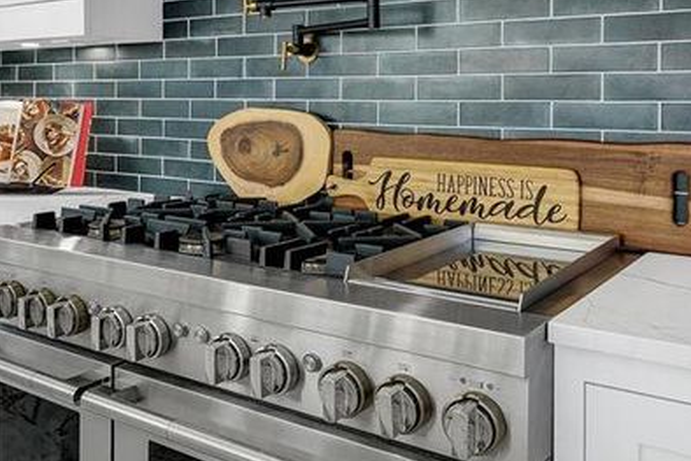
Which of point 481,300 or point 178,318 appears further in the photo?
point 178,318

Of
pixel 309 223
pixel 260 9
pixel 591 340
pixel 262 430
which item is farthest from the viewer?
pixel 260 9

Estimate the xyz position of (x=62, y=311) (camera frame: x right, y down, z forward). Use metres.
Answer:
(-0.57, 0.16, 1.69)

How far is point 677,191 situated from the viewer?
1.72 metres

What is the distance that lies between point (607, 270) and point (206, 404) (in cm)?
74

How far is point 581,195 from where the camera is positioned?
5.86 feet

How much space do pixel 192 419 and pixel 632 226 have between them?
0.91m

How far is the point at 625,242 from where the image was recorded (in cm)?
176

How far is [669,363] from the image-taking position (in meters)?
1.15

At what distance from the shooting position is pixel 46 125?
257cm

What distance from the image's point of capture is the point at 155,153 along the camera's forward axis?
2481 millimetres

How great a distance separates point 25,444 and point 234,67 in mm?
1069

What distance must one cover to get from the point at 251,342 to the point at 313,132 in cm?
80

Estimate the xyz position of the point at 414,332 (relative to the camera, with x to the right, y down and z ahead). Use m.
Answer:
(0.09, 0.14, 1.26)

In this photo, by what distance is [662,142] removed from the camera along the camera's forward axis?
1.73 m

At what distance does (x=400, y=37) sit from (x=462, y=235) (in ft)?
1.74

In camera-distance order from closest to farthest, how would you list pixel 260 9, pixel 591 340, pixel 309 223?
pixel 591 340
pixel 309 223
pixel 260 9

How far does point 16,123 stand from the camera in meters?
2.59

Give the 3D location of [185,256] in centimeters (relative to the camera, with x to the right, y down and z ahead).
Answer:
(-30, 5, 161)

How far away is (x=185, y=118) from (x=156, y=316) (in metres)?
0.96

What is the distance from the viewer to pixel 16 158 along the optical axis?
2.55 meters

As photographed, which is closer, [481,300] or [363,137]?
[481,300]

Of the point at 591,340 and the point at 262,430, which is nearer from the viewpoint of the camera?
the point at 591,340
